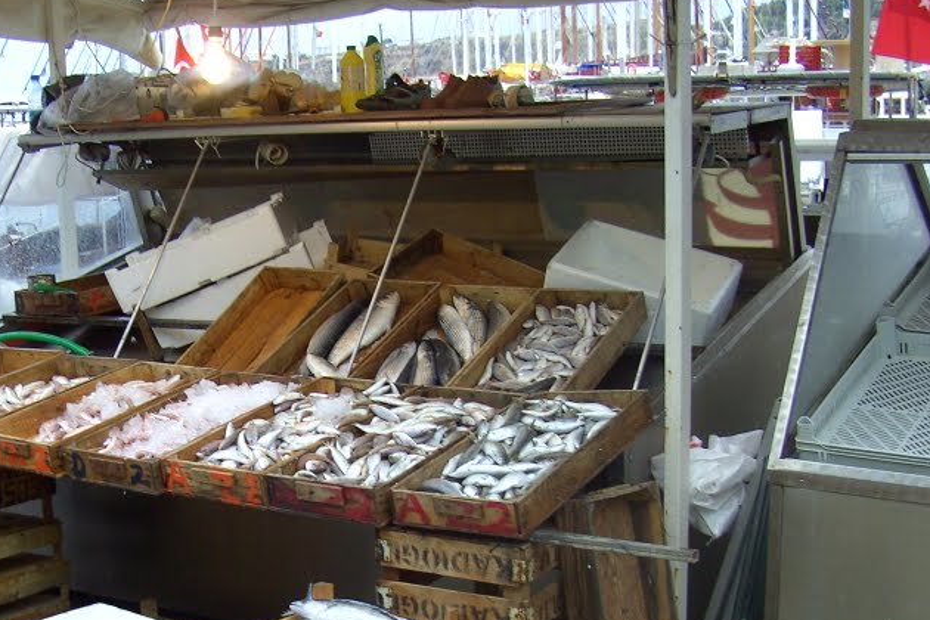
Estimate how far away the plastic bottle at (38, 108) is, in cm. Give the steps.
Edge pixels: (38, 76), (35, 134)
Physical span ≈ 35.2 cm
Apparent span = √((38 - 35)² + (134 - 76)²) = 58 px
Focal length ≈ 1400 px
Depth = focal length × physical span / apparent span = 1400 × 35.2 / 58 = 849.7 cm
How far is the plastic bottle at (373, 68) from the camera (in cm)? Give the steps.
Edge pixels: (371, 34), (378, 94)
Physical span ≈ 31.7 cm
Apparent span = √((378 - 371)² + (94 - 34)²) = 60 px
Depth = focal length × physical span / apparent span = 1400 × 31.7 / 60 = 739.7 cm
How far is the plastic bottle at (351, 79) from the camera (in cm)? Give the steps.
Edge pixels: (352, 45), (353, 112)
Physical span ≈ 35.7 cm
Apparent span = √((353 - 352)² + (112 - 45)²) = 67 px
Depth = focal length × physical span / apparent span = 1400 × 35.7 / 67 = 746.0 cm
